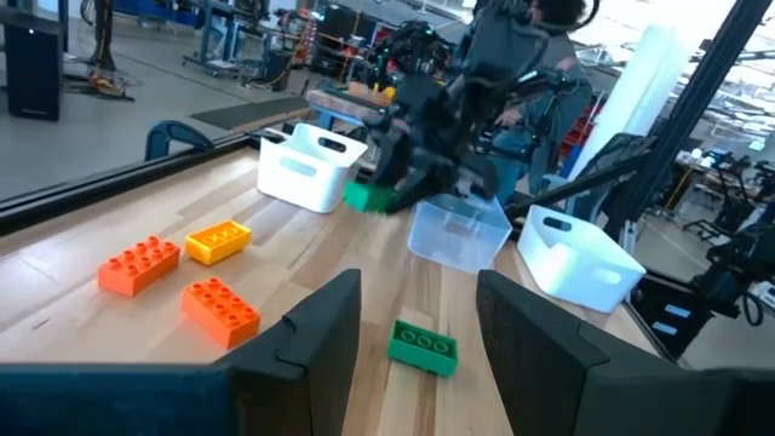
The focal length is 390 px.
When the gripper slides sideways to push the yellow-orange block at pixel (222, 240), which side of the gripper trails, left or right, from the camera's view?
right

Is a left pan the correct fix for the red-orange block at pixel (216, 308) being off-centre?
yes

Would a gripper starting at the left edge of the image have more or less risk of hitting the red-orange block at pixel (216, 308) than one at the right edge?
more

